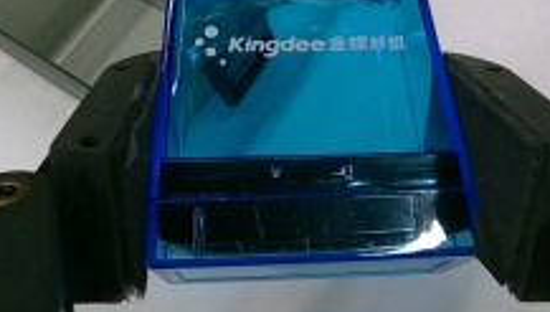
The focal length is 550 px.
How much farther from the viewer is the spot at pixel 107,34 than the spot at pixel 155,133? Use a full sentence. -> Subtracting the depth of the spot at pixel 155,133 from that of the spot at pixel 107,34 gives 10.9cm.
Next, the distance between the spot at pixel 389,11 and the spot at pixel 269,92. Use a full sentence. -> The 3D distance between the spot at pixel 389,11 and the spot at pixel 269,92 comes to 2.8cm.
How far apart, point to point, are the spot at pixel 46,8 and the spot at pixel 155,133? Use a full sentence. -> The spot at pixel 46,8 and the spot at pixel 155,133 sit about 14.7cm from each other.
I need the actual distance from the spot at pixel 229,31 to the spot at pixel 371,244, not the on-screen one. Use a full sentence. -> The spot at pixel 371,244 lies at a distance from the spot at pixel 229,31 of about 4.4cm.
